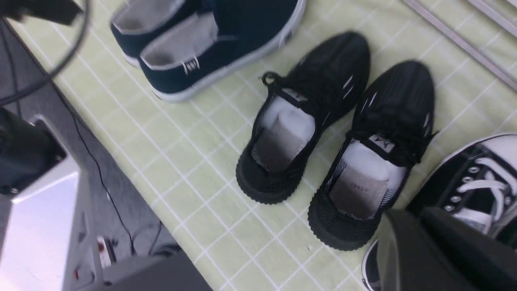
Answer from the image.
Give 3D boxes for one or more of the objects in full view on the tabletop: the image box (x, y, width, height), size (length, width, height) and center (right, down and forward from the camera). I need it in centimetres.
black sneaker: [236, 32, 134, 172], [25.1, 9.4, 10.0], [5.7, -4.6, 46.6] cm

